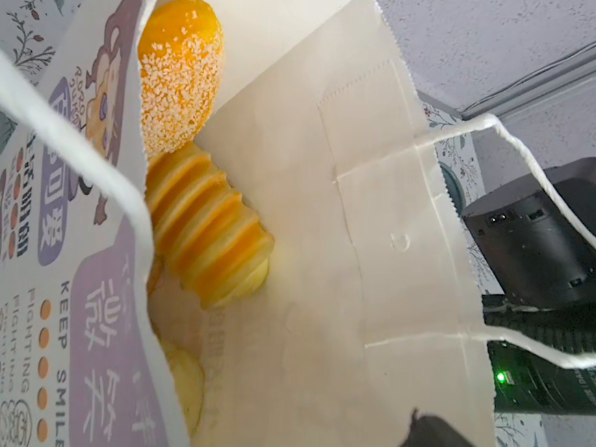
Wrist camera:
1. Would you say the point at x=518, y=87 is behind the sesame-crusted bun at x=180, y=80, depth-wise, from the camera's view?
Yes
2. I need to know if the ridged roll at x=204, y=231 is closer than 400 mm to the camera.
Yes
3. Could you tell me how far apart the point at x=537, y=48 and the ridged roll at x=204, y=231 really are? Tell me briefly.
Straight line: 751 mm.
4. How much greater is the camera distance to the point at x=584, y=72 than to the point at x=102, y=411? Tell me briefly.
It's 693 mm deeper.
